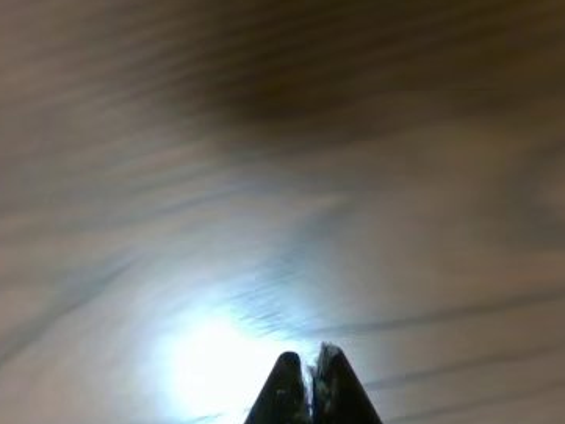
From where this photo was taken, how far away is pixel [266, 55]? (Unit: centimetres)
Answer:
The camera is 16.0 cm from pixel [266, 55].
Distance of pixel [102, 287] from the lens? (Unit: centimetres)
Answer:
Maybe 17.5 cm.
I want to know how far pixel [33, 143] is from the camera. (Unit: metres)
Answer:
0.165 m or so.
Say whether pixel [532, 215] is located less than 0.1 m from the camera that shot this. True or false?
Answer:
False
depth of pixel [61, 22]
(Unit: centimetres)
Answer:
It's about 15.8 cm away.
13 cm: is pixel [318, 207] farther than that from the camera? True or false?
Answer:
True
